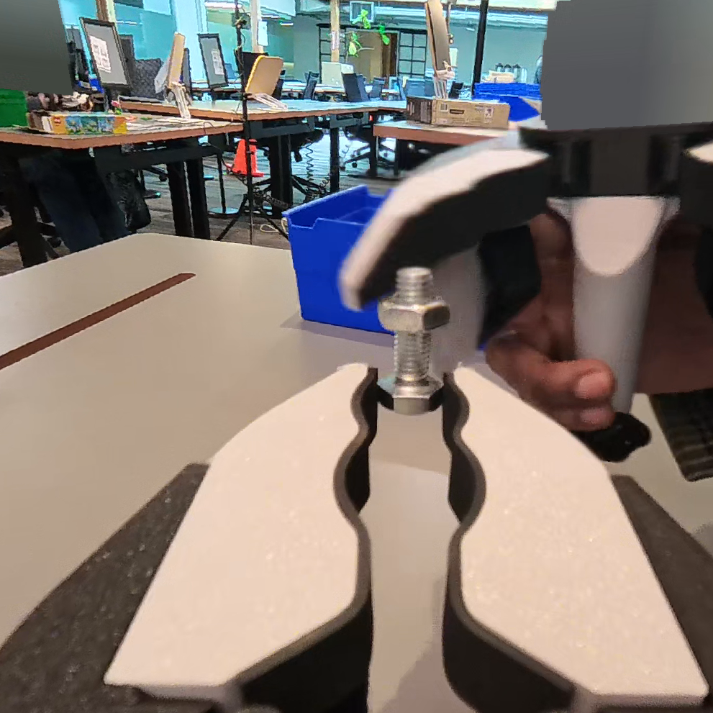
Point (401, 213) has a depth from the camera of 136 mm.
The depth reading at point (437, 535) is 299 mm.
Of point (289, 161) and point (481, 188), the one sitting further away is point (289, 161).
